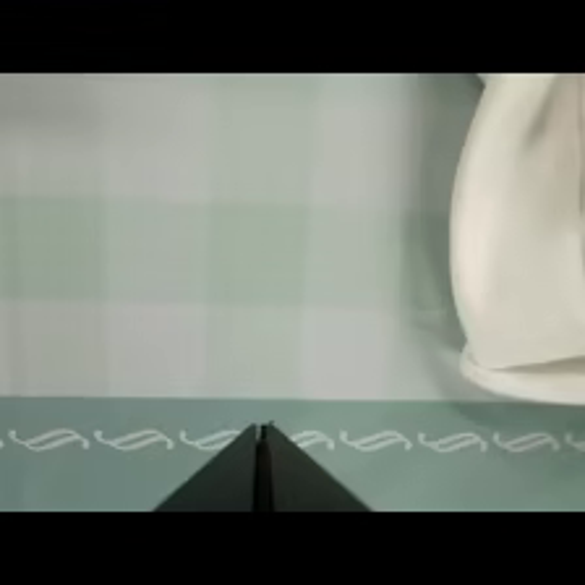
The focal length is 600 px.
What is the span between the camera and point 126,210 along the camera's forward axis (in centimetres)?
23.8

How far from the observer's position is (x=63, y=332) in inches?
9.79

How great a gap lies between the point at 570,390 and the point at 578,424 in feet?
0.106

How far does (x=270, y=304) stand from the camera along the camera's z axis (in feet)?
0.835

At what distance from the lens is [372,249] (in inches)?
9.98

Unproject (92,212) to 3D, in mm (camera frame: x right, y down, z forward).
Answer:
(-64, -44, 237)

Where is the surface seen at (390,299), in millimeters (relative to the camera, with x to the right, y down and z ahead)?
(59, -11, 260)

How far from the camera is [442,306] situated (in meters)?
0.264

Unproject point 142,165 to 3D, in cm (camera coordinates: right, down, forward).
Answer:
(-4.4, -6.2, 23.4)

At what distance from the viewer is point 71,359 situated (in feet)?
0.828

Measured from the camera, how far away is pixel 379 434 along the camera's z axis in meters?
0.278

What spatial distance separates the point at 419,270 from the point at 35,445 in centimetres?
18.3

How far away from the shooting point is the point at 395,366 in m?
0.269

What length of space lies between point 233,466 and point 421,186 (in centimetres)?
15.1

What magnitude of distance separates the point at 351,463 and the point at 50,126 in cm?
19.3

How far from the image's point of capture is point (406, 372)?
0.270m

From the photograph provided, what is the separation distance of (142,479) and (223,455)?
0.118 m

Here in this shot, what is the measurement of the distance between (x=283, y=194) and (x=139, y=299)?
7.3 centimetres
